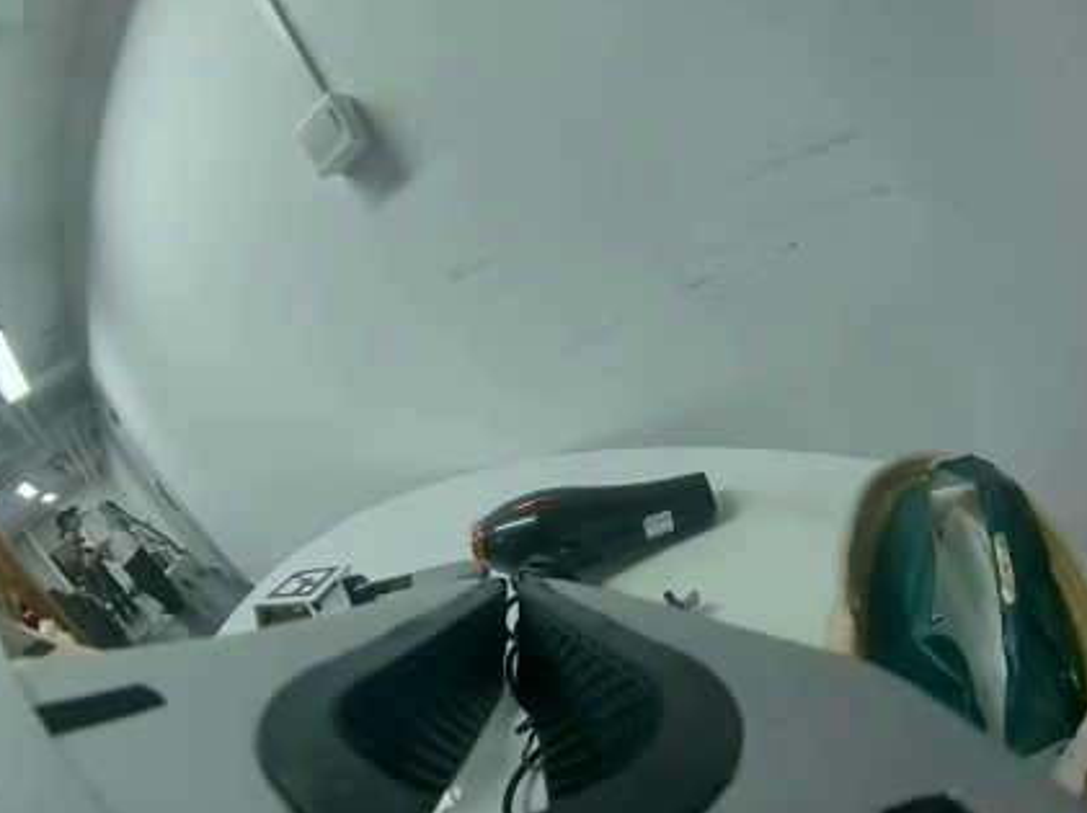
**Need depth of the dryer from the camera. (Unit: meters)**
Roughly 0.351 m.

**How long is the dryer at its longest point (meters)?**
Estimated 0.238 m.

